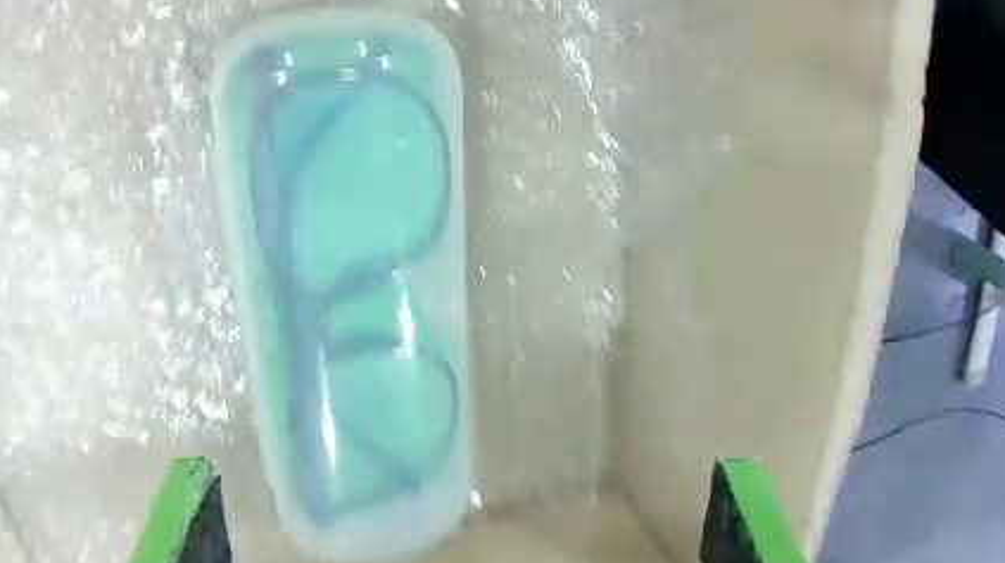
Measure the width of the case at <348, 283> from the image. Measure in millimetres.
I'd put it at 59 mm.
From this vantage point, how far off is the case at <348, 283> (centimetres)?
21.1 cm.
